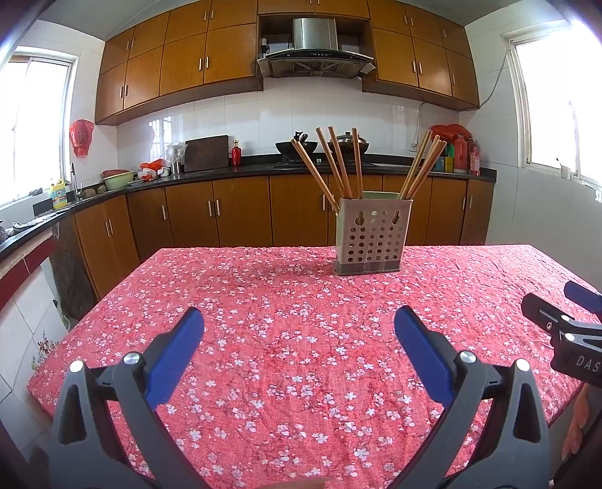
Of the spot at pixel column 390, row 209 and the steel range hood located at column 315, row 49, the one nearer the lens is the spot at pixel column 390, row 209.
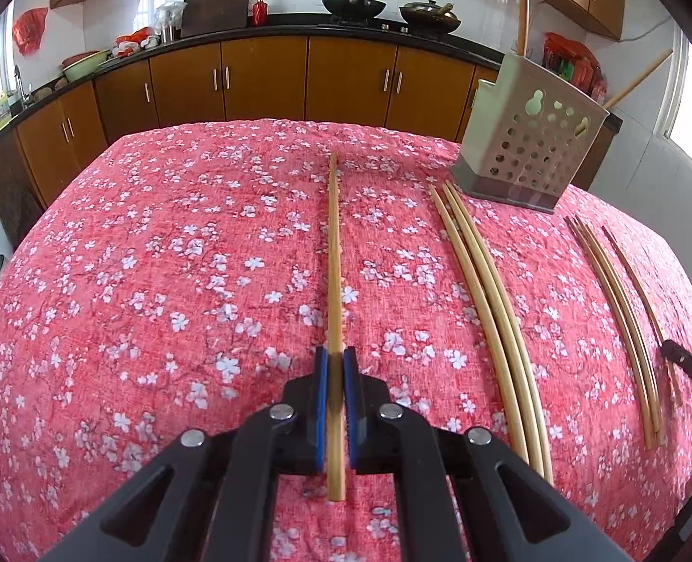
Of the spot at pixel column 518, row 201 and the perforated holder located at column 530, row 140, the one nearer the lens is the perforated holder located at column 530, row 140.
